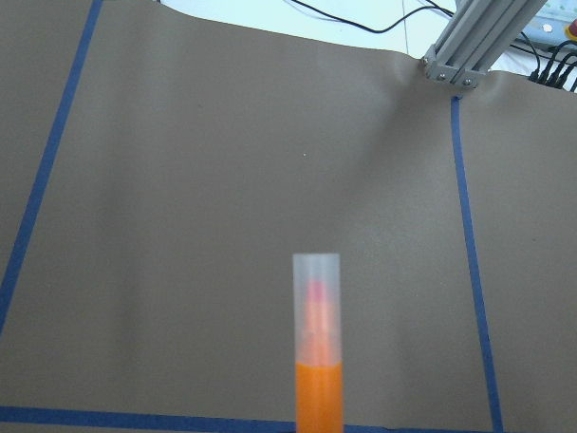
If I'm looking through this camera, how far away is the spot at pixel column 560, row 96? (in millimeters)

549 mm

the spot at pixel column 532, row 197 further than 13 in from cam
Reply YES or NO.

YES

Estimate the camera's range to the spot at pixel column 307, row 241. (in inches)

15.8 in

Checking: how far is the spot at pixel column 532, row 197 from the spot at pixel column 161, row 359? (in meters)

0.408 m

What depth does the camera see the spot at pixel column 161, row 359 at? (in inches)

13.3 in

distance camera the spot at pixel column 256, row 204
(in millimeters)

407 mm

